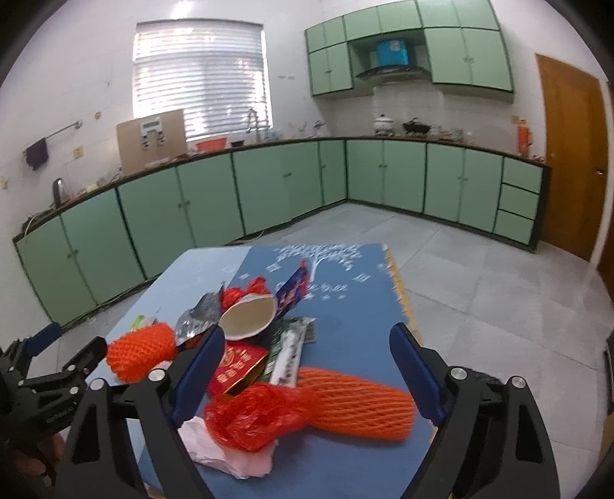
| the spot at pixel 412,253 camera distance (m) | 1.54 |
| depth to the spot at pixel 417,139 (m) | 1.80 |
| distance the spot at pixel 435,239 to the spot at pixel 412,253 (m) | 0.36 |
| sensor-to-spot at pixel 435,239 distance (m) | 1.70 |
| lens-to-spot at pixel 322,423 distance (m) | 0.19 |
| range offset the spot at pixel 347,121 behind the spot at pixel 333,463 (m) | 2.61 |
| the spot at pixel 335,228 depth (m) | 2.04 |
